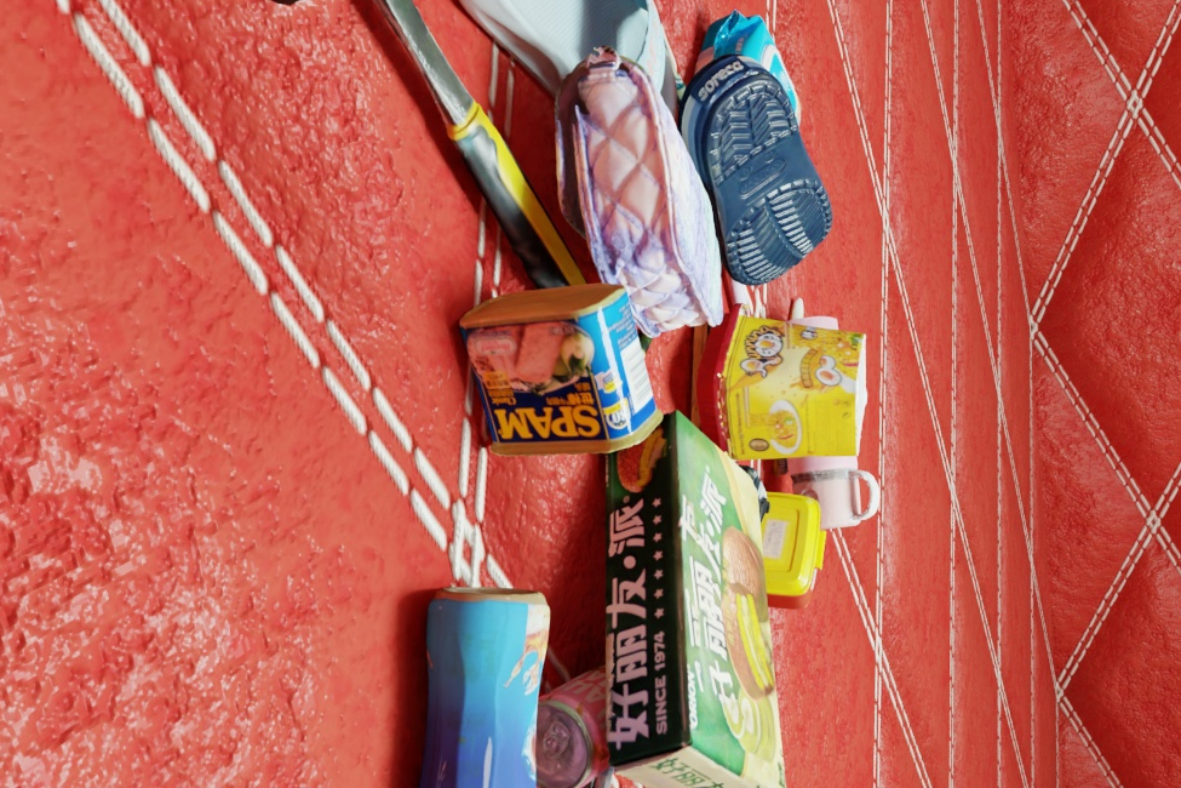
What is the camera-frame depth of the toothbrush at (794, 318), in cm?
110.6
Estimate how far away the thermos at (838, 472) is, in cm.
104.8
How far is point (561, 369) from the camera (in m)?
0.61
